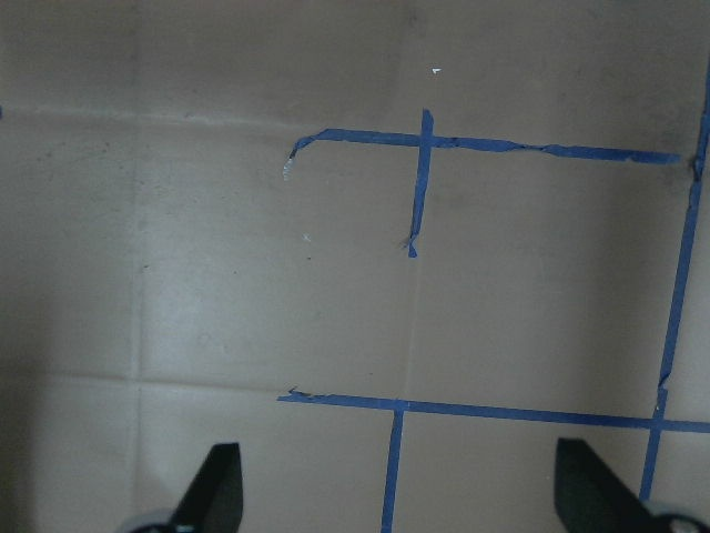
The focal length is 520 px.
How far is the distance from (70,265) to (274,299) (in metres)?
0.187

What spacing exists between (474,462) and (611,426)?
0.131 metres

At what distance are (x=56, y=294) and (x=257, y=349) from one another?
0.190 metres

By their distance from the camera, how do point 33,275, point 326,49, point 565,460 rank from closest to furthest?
point 565,460, point 326,49, point 33,275

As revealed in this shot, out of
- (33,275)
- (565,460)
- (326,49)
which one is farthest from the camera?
(33,275)

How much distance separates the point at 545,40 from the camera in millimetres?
431

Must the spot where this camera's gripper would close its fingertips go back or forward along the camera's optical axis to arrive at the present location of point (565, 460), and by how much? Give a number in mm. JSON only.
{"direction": "back", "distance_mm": 22}

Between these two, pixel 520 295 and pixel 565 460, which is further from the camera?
pixel 520 295

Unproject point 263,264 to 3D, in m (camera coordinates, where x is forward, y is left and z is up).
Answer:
(0.462, 0.084, 0.002)

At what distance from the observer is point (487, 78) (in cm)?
43.6

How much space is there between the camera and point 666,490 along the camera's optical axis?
0.484 metres

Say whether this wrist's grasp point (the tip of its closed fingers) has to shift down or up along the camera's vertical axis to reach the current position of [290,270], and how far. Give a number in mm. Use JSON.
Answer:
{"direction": "up", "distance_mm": 54}

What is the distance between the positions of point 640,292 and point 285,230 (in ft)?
1.052

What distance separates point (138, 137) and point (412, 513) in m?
0.427

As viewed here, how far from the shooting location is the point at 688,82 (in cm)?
43.3

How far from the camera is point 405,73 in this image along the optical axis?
1.435 ft

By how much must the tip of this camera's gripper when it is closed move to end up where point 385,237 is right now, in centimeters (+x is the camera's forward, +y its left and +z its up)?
(29.6, -1.3, 8.4)

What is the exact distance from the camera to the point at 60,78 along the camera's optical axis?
0.443 metres

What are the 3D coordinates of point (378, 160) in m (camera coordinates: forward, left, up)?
(0.448, -0.019, 0.092)

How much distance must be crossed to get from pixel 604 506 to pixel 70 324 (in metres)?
0.479

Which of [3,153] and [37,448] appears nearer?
[3,153]

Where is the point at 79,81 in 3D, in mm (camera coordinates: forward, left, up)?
(444, 240, 160)

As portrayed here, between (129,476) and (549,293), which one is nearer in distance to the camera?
(549,293)

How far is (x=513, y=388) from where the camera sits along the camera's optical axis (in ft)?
1.553

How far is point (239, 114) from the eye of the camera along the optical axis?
0.445 metres

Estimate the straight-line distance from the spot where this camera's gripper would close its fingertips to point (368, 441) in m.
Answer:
0.340

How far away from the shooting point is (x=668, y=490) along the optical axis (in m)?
0.484
